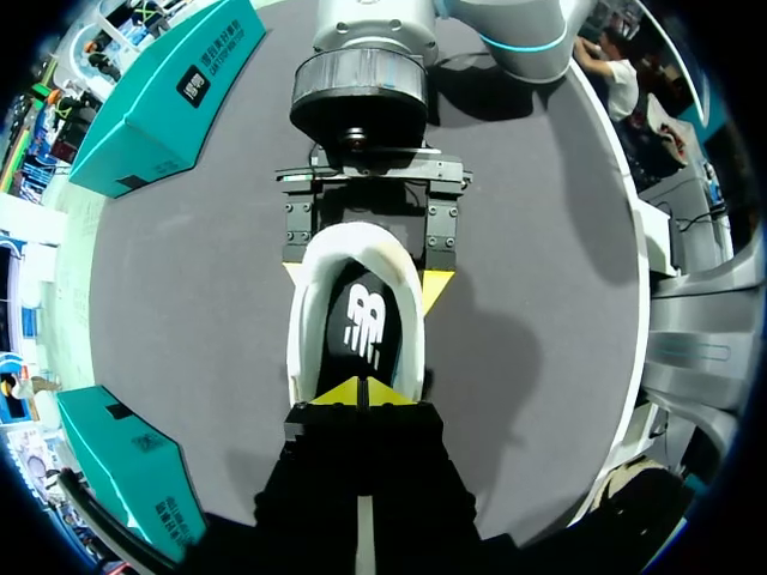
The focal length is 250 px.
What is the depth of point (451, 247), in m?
0.163
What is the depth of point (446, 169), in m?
0.142
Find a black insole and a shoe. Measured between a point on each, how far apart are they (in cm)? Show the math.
Black insole: pixel (363, 328), depth: about 18.0 cm
Shoe: pixel (357, 306), depth: about 18.1 cm
Offset across the image: about 1.7 cm
Depth offset = 18.1 - 18.0 = 0.1 cm
Straight-line distance = sqrt(offset across the image^2 + depth offset^2) = sqrt(1.7^2 + 0.1^2) = 1.7 cm
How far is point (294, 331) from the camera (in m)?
0.140
